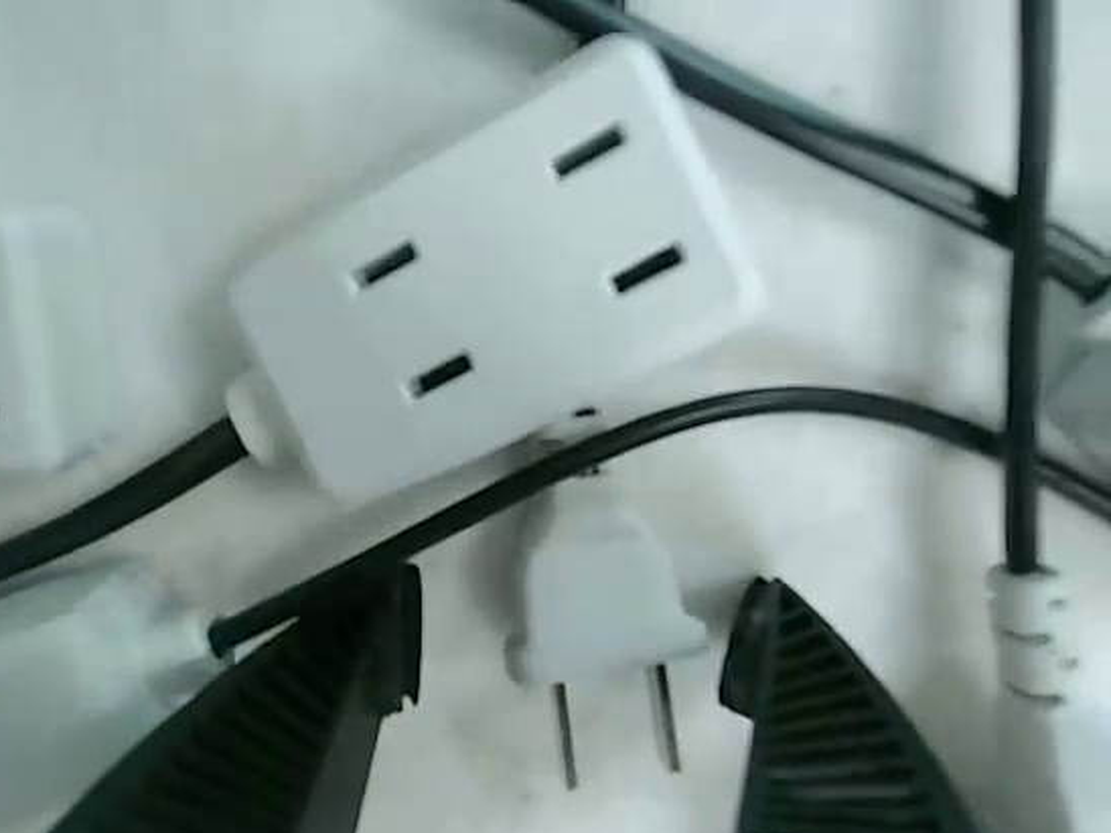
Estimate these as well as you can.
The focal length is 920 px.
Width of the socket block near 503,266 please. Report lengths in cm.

3.0cm

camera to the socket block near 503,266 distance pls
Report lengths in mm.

95mm

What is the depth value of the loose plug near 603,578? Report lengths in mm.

113mm

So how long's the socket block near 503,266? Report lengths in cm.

5.1cm

